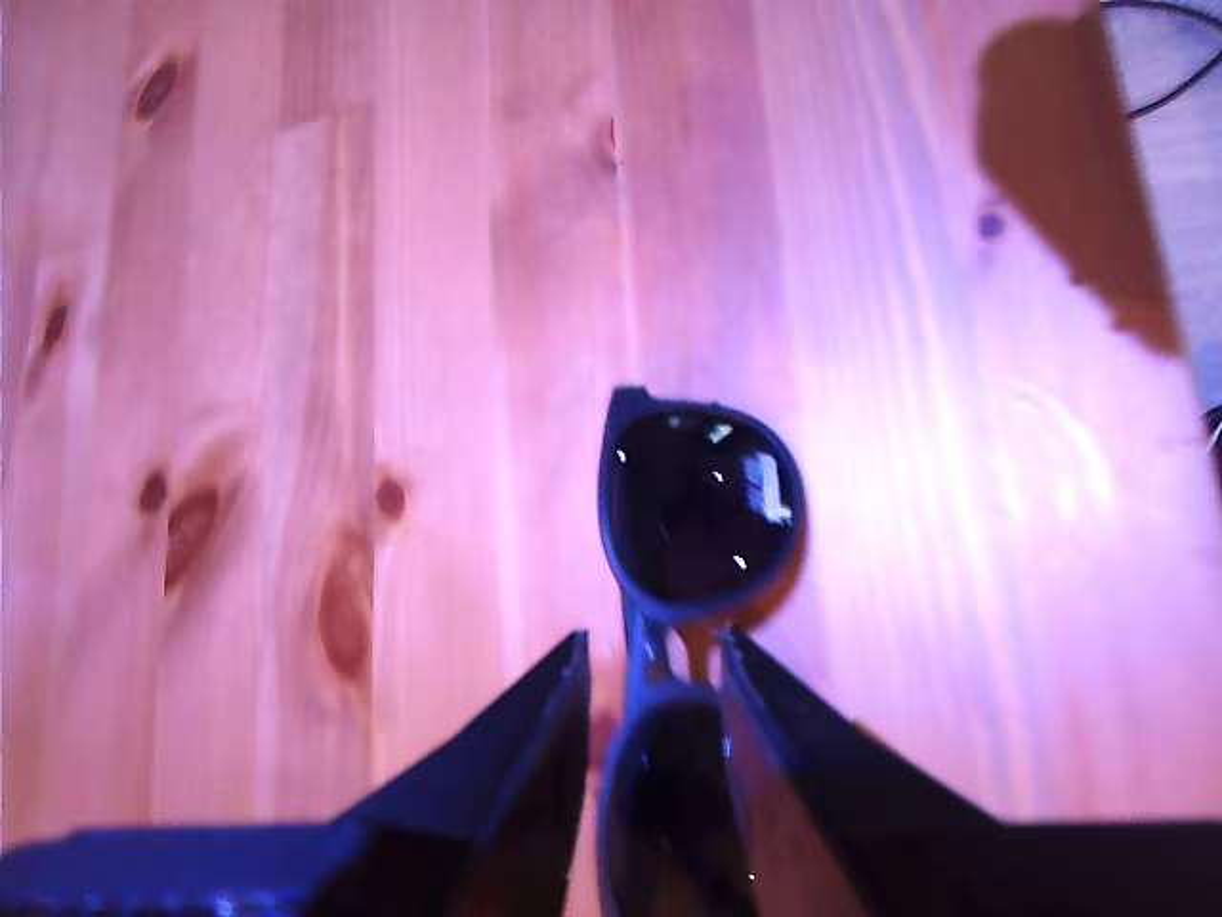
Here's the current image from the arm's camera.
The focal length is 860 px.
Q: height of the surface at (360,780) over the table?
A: It's 0 mm up.
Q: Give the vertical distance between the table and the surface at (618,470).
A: Its height is 26 mm.
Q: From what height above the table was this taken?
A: It's 217 mm up.
